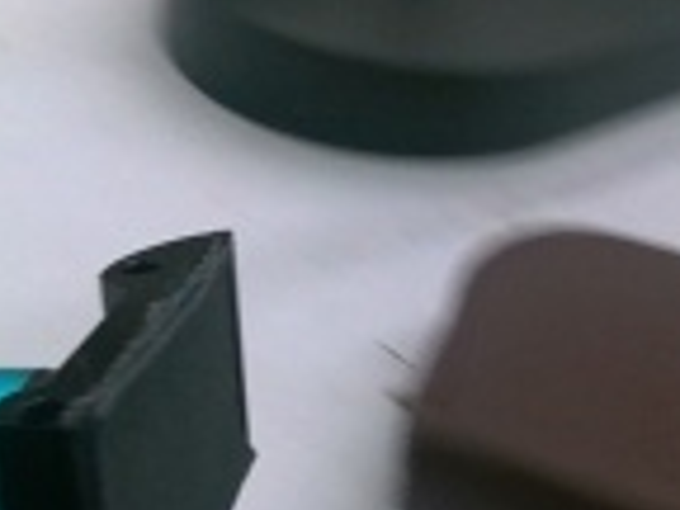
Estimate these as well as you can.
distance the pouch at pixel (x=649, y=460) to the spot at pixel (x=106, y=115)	18.6 cm
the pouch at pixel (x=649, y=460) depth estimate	17.0 cm
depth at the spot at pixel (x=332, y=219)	26.7 cm
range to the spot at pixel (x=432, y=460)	17.5 cm
